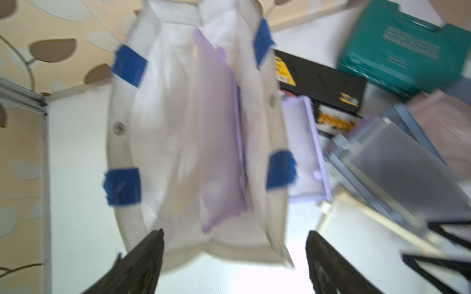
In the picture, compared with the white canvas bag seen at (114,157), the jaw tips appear lower.
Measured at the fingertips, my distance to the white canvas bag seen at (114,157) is 15.9cm.
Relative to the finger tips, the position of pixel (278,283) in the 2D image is lower.
